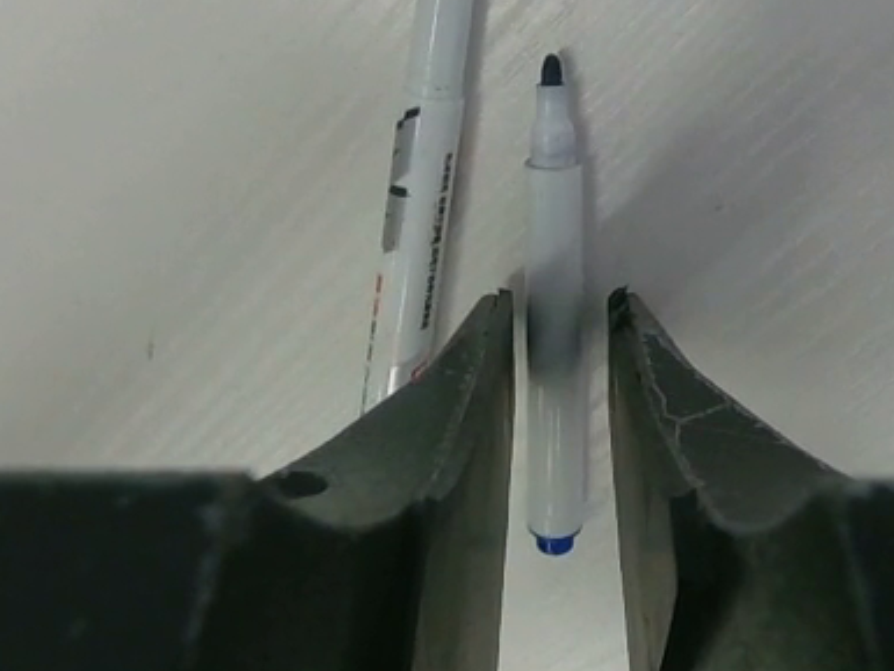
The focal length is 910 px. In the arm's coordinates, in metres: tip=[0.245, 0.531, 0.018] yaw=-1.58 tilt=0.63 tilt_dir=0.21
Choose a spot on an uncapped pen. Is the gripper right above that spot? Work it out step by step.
Uncapped pen: at (556, 221)
Where the gripper would land: (562, 305)
Error right in the picture ≈ 0.000 m
Error up in the picture ≈ 0.016 m
Picture right, in the arm's axes = (cos(yaw), sin(yaw)) = (cos(-1.58), sin(-1.58)) = (-0.009, -1.000)
Picture up, in the arm's axes = (-sin(yaw), cos(yaw)) = (1.000, -0.009)
Move = error right · picture right + error up · picture up = 0.000 · (-0.009, -1.000) + 0.016 · (1.000, -0.009) = (0.016, 0.000) m
Goal = tip + move = (0.245, 0.531) + (0.016, 0.000) = (0.261, 0.531) m
Length of the move = √(0.016² + 0.000²) = 0.016 m
Lined up (within 0.02 m)? 0.016 < 0.02, so yes
